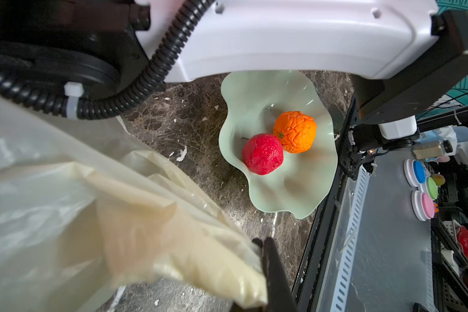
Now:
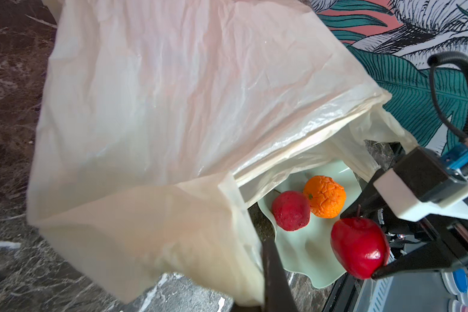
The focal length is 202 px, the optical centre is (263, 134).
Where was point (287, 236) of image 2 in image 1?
[263, 180]
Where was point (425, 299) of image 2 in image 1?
[394, 197]
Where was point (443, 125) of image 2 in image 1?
hidden
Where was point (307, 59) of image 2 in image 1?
out of view
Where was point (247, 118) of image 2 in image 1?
hidden
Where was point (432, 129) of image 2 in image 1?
hidden
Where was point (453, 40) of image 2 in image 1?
out of view
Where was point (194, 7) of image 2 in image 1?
out of view
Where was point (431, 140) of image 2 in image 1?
hidden
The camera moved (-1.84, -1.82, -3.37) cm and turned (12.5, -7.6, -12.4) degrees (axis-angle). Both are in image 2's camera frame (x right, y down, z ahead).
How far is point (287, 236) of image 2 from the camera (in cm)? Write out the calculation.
In image 1: (263, 180)
Lens distortion: small, but non-square pixels can throw off triangulation
Estimated depth ≈ 31.3 cm
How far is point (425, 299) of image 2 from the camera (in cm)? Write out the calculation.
In image 1: (394, 197)
Lens distortion: small, but non-square pixels can throw off triangulation
Estimated depth ≈ 49.9 cm
